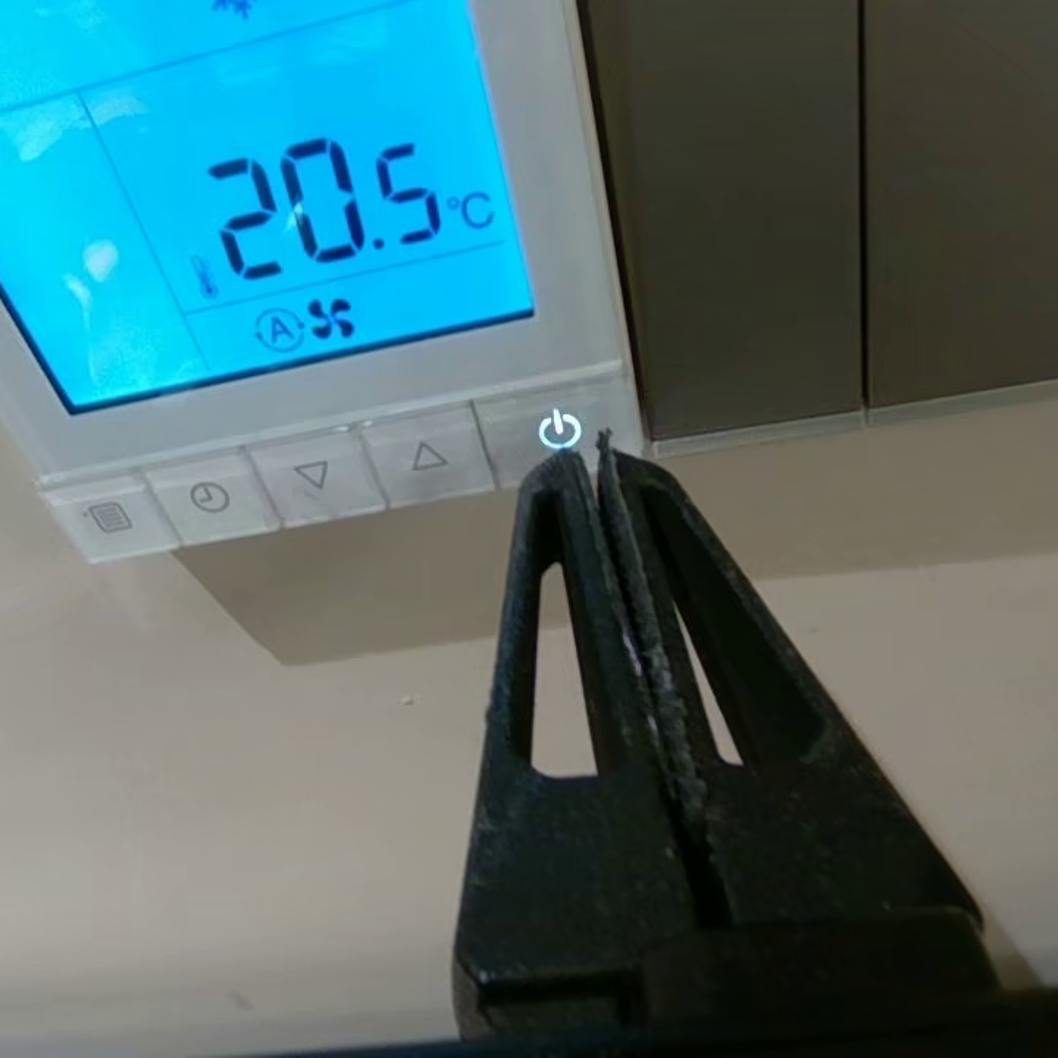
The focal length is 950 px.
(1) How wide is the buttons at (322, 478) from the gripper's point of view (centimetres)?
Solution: 1.6
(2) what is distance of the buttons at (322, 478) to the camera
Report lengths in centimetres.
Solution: 13.5
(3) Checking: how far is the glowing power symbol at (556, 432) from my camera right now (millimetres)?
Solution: 128
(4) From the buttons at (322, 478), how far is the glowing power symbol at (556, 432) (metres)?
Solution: 0.034
